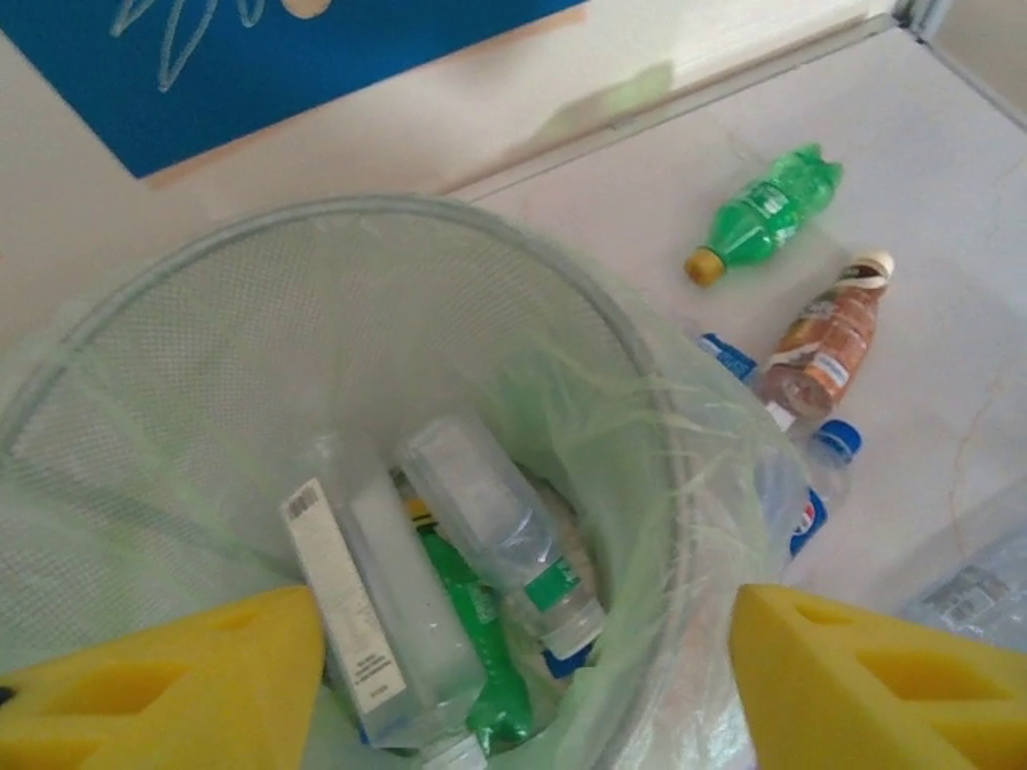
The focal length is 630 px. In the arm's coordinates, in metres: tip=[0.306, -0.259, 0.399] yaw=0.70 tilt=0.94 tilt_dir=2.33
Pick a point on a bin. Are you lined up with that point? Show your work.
Bin: at (241, 273)
Spot straight below the gripper: (575, 695)
Error right in the image ≈ -0.137 m
Error up in the image ≈ 0.166 m
Image right, in the arm's axes = (cos(yaw), sin(yaw)) = (cos(0.70), sin(0.70)) = (0.765, 0.644)
Image up, in the arm's axes = (-sin(yaw), cos(yaw)) = (-0.644, 0.765)
Move = error right × image right + error up × image up = -0.137 × (0.765, 0.644) + 0.166 × (-0.644, 0.765) = (-0.212, 0.039) m
Target = tip + move = (0.306, -0.259) + (-0.212, 0.039) = (0.094, -0.220) m
Length of the move = √((-0.212)² + 0.039²) = 0.216 m
Lined up (within 0.02 m)? 0.216 ≥ 0.02, so no
